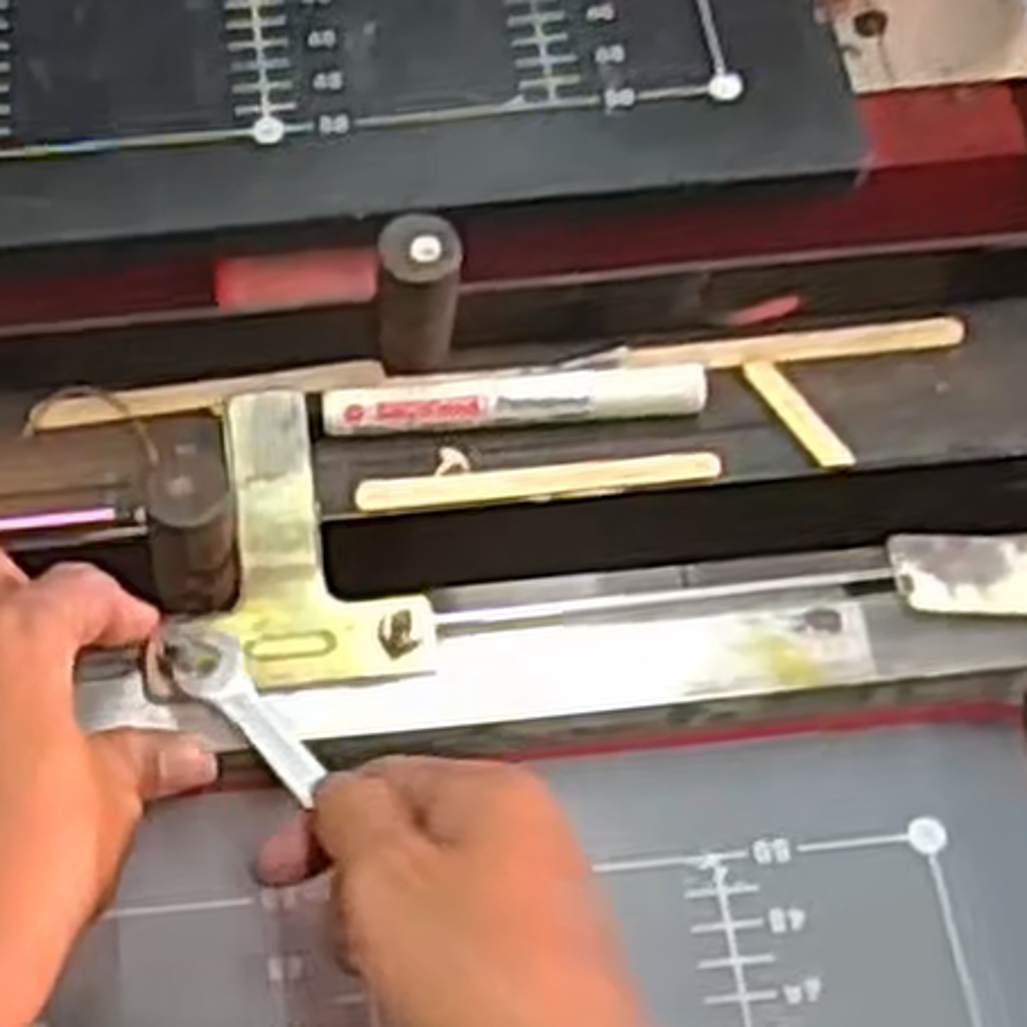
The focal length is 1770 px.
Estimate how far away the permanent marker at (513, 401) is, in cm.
54.9
